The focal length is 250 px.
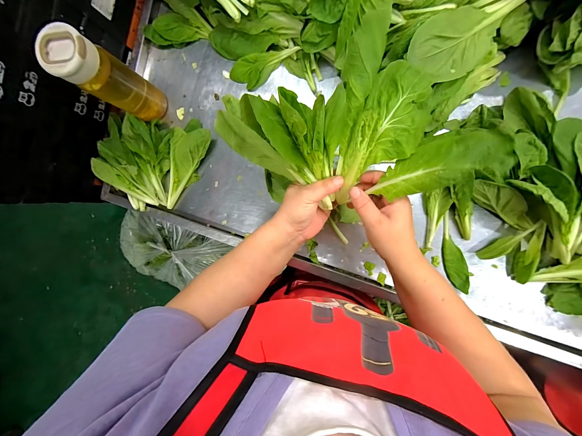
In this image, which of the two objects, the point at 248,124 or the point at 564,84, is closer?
the point at 248,124

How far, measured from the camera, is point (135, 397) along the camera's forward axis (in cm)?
17.5

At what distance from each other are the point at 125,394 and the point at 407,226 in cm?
31.2

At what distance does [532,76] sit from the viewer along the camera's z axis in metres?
0.445

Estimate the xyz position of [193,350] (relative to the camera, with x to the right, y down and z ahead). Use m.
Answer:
(-0.084, 0.115, 0.215)

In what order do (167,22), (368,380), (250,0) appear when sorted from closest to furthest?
(368,380)
(250,0)
(167,22)

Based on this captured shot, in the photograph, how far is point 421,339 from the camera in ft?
0.798

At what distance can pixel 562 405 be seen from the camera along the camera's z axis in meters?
0.647

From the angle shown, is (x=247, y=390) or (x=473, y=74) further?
(x=473, y=74)

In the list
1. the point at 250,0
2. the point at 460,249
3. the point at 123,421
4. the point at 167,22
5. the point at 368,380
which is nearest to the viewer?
the point at 123,421

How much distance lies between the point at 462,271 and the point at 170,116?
2.200 feet

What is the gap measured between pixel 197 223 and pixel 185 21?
1.405 ft

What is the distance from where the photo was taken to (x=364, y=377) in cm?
19.2

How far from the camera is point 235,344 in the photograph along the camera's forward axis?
20.8 cm

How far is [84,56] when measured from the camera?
1.165 feet

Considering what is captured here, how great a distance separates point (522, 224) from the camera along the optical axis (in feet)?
1.455

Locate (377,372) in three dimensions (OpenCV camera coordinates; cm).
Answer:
(6.8, 12.2, 19.7)

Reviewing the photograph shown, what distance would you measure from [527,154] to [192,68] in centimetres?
63.8

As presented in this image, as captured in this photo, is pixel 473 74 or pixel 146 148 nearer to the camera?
pixel 473 74

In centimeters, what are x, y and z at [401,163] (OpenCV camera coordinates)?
(13.9, -6.9, 31.4)

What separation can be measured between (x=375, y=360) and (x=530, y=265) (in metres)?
0.405

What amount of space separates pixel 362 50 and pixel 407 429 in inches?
13.66

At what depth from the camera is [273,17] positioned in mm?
456
